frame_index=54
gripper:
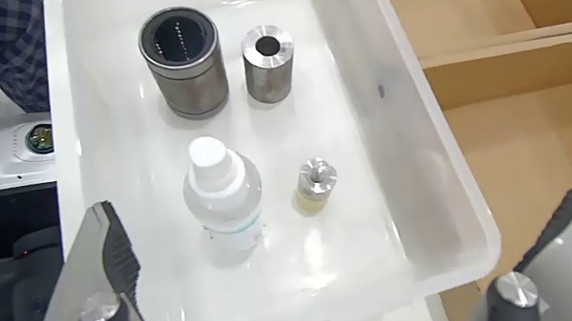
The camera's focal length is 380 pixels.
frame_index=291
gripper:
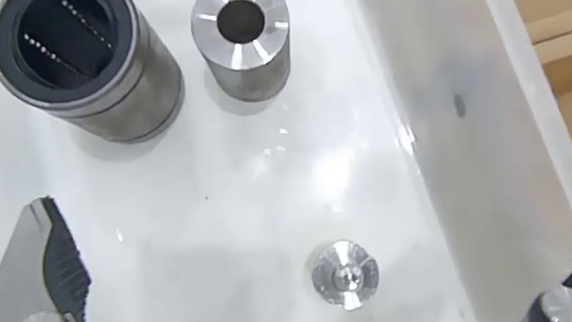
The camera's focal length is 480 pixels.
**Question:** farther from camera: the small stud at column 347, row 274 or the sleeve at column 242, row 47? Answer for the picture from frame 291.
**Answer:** small stud

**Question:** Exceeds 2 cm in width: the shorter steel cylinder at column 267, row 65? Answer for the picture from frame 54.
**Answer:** yes

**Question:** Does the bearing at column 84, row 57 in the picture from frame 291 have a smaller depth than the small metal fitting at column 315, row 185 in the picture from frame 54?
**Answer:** yes

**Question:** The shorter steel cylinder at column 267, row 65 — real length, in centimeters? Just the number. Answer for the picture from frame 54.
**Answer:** 6.1

